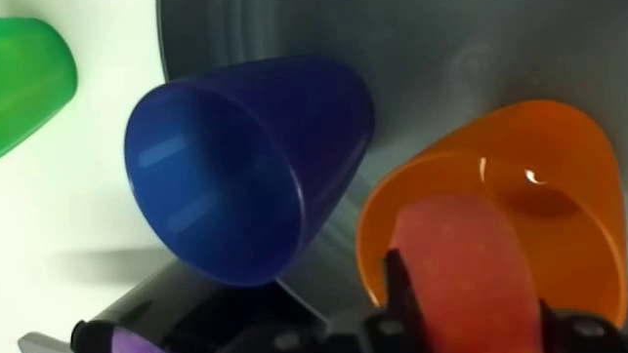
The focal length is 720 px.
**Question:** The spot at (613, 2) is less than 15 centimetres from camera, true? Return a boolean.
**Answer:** false

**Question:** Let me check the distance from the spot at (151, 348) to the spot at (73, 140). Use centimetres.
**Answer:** Roughly 16.1 centimetres.

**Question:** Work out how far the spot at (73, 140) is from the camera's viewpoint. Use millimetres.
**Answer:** Roughly 415 millimetres from the viewpoint.

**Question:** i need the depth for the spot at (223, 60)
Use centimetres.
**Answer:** Around 31.2 centimetres.

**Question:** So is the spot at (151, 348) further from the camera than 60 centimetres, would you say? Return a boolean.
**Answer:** false

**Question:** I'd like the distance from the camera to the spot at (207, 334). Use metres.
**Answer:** Roughly 0.312 metres.

